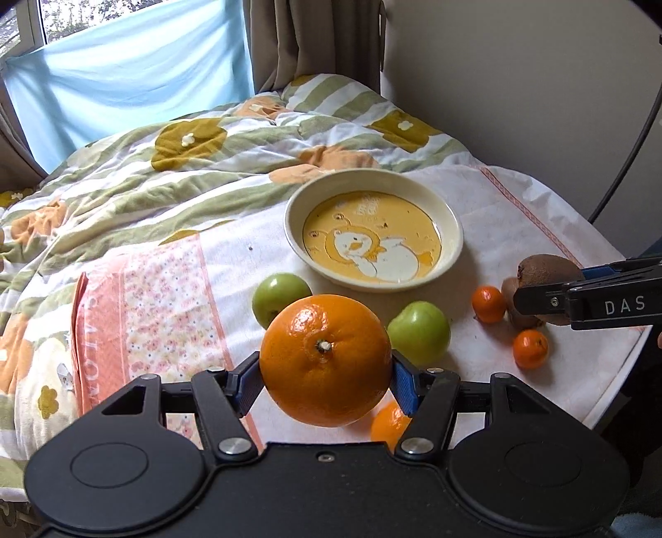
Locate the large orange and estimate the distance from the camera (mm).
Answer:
[325,359], 114 mm

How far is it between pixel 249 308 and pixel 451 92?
113.8cm

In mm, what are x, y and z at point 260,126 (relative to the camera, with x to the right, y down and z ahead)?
(-193, -473, 804)

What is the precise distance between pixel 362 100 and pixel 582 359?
3.448 feet

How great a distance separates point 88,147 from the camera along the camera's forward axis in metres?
0.856

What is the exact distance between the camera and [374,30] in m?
1.022

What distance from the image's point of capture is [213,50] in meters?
1.022

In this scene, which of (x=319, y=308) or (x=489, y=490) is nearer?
(x=489, y=490)

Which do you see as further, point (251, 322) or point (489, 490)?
point (251, 322)

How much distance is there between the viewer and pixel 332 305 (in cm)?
12.8

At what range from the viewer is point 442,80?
93.7cm

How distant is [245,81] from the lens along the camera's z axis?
1.187 m

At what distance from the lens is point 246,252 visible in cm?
34.3

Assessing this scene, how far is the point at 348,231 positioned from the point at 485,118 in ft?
2.988

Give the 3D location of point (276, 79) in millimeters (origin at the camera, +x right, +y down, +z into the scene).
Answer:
(-207, -866, 1063)

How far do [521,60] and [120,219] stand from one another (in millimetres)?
1242

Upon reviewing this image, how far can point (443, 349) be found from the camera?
0.240 metres

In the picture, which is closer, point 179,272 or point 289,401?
point 289,401
